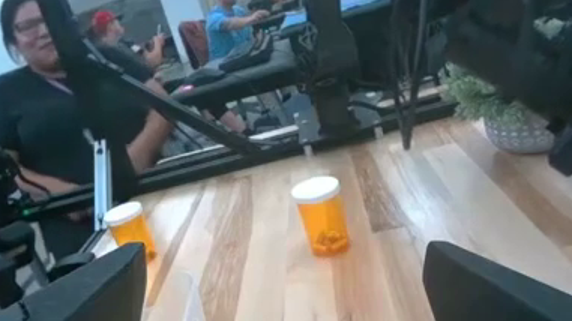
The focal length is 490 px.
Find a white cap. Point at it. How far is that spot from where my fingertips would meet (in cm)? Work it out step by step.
Where the fingertips would meet: at (288, 261), depth ≈ 10.9 cm
White cap: at (317, 189), depth ≈ 45.2 cm
Ahead = object depth - fingertip depth = 45.2 - 10.9 = 34.3 cm
Right of the fingertips ≈ 6.0 cm
Down from the fingertips ≈ -0.8 cm
Distance = √(ahead² + right² + down²) = √(34.3² + 6.0² + (-0.8)²) = 34.8 cm
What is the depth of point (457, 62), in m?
0.397
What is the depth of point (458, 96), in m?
0.500
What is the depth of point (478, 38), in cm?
37.4
